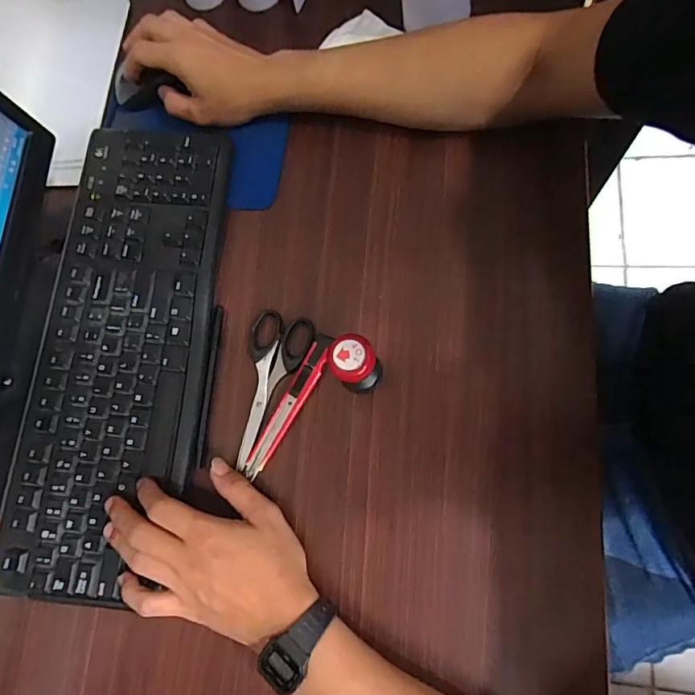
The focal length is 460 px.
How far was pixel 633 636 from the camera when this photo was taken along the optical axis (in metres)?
0.463

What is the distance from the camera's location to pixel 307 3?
523mm

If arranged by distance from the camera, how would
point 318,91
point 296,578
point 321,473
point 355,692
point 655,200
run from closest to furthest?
point 355,692
point 296,578
point 321,473
point 318,91
point 655,200

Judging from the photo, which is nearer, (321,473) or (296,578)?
(296,578)

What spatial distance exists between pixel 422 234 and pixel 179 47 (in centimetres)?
28.9

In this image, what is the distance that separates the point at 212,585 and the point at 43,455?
0.638 ft

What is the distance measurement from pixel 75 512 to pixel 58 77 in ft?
1.600

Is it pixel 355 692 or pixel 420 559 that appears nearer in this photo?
pixel 355 692

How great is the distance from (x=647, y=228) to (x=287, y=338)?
3.511 ft

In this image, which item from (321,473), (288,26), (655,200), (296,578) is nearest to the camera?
(296,578)

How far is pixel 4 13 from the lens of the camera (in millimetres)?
522

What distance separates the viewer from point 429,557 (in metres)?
0.372

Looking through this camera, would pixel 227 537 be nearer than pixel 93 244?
Yes

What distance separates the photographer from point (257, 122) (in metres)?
0.475

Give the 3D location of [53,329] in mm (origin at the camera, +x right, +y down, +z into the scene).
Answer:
(-271, -17, 428)

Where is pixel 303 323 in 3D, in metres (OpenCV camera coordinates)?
(-0.040, -0.022, 0.426)

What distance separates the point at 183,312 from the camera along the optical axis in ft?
1.402

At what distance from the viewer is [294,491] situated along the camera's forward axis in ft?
1.307

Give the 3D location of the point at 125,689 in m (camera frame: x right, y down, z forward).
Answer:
(-0.184, 0.285, 0.386)

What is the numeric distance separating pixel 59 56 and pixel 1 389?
39.7 centimetres

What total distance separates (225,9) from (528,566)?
26.55 inches

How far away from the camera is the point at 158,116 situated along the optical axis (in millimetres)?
484

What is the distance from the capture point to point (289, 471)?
0.403 m
